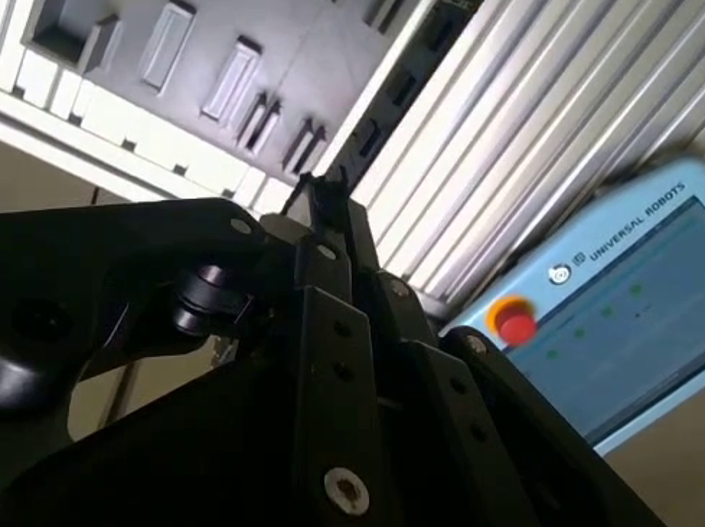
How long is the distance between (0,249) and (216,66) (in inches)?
12.55

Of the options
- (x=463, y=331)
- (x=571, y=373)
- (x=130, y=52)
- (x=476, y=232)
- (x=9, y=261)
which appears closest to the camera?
(x=9, y=261)

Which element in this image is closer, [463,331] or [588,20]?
[463,331]

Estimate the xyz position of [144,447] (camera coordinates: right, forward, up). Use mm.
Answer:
(-24, 65, -21)

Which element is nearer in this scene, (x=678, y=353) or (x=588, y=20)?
(x=588, y=20)

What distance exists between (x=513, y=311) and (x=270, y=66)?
248 millimetres

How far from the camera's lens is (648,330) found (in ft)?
1.586

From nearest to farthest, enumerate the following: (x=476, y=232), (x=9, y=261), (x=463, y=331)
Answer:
(x=9, y=261), (x=463, y=331), (x=476, y=232)

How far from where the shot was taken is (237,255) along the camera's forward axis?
0.103m

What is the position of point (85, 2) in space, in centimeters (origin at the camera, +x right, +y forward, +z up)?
(-16.6, 33.6, 16.3)

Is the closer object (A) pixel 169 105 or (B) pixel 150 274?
(B) pixel 150 274

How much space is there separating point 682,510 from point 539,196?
2100mm

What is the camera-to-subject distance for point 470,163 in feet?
1.401

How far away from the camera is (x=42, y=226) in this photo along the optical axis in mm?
81

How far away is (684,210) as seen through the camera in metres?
0.427

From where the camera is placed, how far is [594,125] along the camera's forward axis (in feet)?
1.381

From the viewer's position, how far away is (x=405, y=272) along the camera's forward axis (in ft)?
1.548

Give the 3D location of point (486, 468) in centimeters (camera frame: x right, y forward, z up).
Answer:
(1.7, 7.7, -2.7)

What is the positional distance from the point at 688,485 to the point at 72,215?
2.348 meters

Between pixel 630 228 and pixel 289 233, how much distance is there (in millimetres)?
368

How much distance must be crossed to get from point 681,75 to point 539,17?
4.53 inches

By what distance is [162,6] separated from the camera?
34.1 cm

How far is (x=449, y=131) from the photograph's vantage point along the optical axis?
41.3 centimetres
